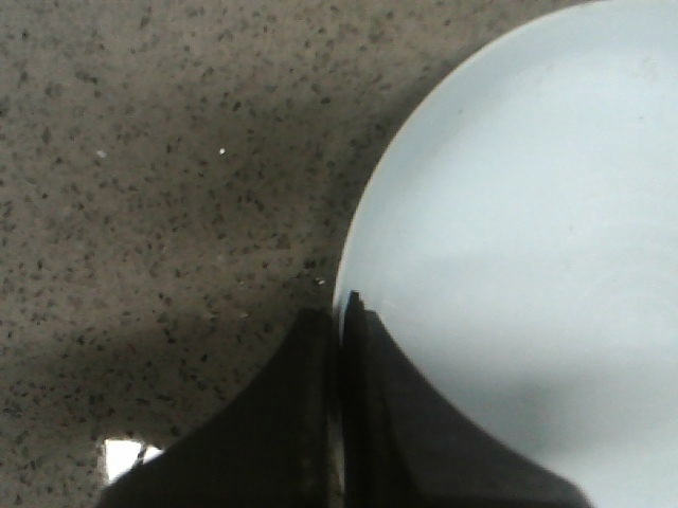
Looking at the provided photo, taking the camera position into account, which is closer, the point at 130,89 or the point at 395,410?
the point at 395,410

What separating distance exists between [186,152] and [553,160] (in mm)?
107

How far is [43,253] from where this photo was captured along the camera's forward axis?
13.9cm

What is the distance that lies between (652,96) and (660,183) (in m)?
0.026

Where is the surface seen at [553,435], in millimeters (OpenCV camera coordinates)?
(61, 59, 150)

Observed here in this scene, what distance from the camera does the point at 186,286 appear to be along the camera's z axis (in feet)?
0.462

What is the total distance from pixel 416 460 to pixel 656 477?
12.6 cm

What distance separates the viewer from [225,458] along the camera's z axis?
2.48 inches

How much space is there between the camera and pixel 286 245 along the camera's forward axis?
0.144 m

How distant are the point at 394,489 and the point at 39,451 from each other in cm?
11.1

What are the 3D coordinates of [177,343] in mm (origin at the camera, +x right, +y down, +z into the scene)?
(-43, 30, 139)

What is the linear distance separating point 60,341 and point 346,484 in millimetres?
87

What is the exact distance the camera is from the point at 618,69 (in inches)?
6.16

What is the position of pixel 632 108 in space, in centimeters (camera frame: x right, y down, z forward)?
(8.8, -3.7, 15.8)

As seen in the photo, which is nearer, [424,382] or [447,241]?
[424,382]

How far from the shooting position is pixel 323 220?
14.6cm

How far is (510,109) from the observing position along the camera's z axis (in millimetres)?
155

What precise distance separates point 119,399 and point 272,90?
0.306ft

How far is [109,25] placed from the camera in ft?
0.486

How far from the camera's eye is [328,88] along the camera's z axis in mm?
151

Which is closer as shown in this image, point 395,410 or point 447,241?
point 395,410
